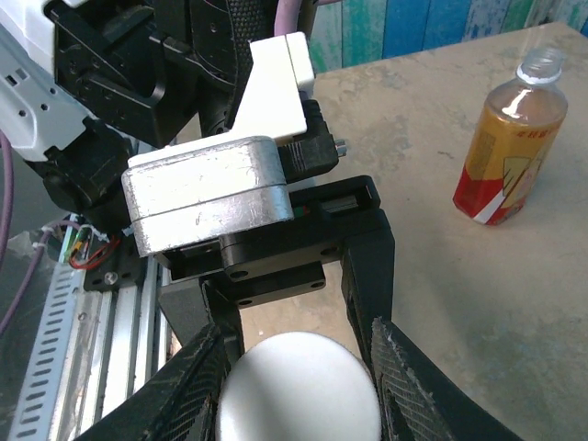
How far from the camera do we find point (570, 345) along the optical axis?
12.54 inches

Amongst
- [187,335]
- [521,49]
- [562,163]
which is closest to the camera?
[187,335]

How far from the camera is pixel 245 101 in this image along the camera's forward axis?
0.101 meters

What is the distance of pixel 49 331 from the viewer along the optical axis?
393mm

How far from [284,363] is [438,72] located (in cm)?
62.8

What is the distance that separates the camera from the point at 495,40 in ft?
2.069

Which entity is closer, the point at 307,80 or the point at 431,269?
the point at 307,80

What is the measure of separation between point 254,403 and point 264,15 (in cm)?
13.5

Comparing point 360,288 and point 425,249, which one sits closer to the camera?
point 360,288

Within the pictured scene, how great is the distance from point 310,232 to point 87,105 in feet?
0.530

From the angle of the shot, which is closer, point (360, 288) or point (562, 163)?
point (360, 288)

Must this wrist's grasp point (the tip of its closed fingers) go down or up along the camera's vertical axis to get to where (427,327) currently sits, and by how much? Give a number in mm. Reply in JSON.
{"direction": "down", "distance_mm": 72}

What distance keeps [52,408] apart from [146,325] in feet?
0.356

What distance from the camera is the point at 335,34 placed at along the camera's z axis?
653 millimetres

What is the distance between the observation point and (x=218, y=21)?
0.147m

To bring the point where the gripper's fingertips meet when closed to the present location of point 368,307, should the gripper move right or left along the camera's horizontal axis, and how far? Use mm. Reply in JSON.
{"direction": "right", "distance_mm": 28}

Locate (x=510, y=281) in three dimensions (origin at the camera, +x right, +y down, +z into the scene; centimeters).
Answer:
(21.9, 6.4, 36.1)

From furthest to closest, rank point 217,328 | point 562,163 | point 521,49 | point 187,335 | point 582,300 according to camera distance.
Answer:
point 521,49, point 562,163, point 582,300, point 187,335, point 217,328

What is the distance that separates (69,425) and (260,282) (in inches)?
11.33

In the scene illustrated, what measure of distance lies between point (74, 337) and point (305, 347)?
39.4 centimetres

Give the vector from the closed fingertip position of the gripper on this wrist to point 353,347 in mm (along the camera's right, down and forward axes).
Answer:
(55, 91, 247)

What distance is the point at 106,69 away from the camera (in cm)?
19.2

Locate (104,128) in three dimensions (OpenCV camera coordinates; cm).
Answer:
(-19.6, -9.3, 36.9)

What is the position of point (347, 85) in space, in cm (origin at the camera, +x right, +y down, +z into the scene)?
(9.0, -22.3, 60.3)

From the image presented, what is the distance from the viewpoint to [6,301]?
42.3 centimetres

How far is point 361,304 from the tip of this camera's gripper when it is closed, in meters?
0.053

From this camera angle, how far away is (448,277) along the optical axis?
0.372 meters
